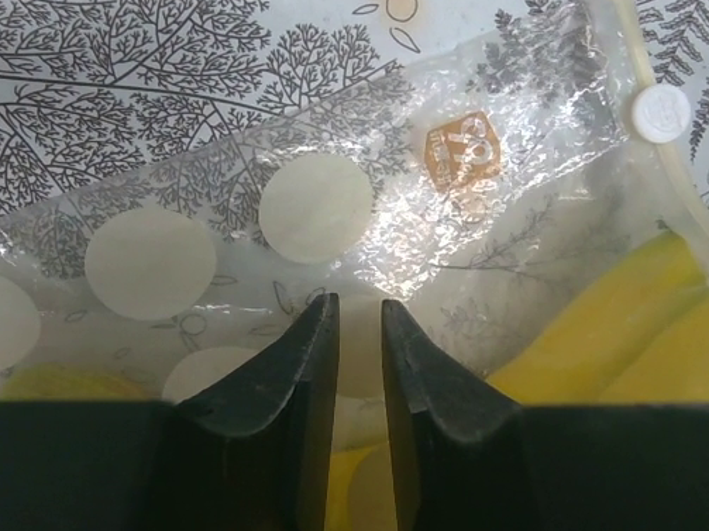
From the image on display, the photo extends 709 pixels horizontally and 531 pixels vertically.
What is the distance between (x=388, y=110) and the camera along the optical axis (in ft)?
0.475

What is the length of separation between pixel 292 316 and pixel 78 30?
0.088 metres

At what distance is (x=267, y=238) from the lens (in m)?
0.148

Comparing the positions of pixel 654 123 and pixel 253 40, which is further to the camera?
pixel 654 123

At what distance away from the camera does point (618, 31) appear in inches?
6.01

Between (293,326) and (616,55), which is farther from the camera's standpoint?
(616,55)

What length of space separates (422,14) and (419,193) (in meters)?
0.047

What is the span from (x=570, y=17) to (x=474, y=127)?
0.131 ft

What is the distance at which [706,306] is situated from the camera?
0.128 metres

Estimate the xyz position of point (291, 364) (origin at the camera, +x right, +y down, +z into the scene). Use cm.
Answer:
(-1.1, 1.7, 9.5)

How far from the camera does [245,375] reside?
9.0cm

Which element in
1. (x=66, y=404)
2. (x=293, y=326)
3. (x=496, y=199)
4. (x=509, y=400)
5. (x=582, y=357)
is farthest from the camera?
(x=496, y=199)

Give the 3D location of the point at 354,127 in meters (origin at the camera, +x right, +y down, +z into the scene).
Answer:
(0.000, -0.036, 0.144)

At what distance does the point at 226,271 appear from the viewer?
0.149 metres

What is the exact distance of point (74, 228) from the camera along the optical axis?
0.448 feet

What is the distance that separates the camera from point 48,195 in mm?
132

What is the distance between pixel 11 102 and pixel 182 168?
0.129ft

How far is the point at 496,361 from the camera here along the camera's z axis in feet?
0.596

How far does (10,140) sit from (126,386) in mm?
67

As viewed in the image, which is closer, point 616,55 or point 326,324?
point 326,324

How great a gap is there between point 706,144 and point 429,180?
3.78 inches

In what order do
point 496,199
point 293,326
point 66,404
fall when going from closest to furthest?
point 66,404 → point 293,326 → point 496,199

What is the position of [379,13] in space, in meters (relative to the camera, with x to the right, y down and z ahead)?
(0.006, -0.063, 0.136)
